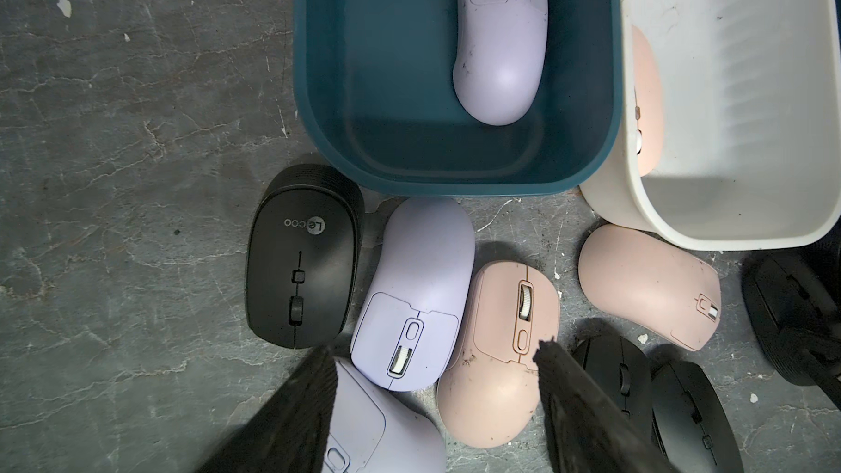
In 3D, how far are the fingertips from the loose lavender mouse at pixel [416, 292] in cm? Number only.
7.5
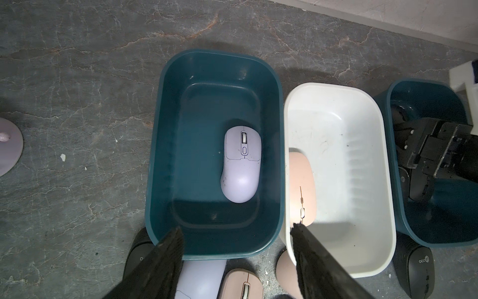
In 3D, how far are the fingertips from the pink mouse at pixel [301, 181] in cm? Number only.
19.2
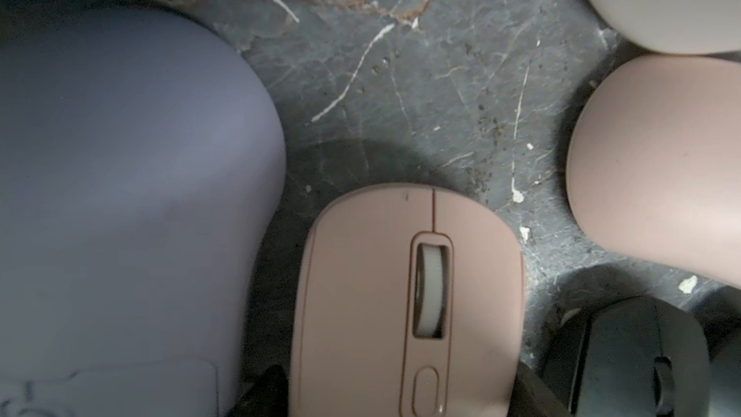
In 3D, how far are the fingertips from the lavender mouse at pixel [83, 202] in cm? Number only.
8.4
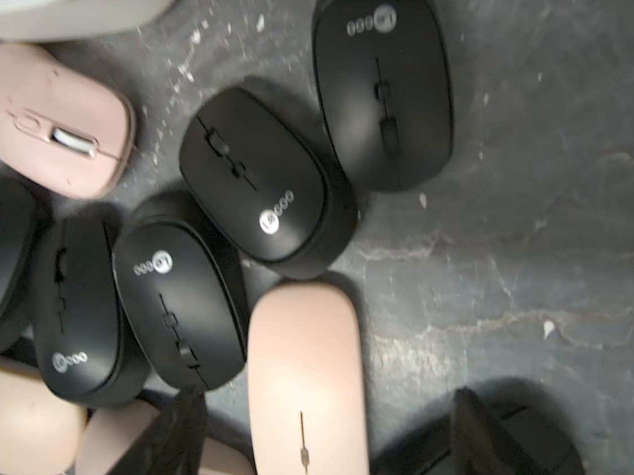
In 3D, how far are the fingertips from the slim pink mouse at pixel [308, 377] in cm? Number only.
9.1
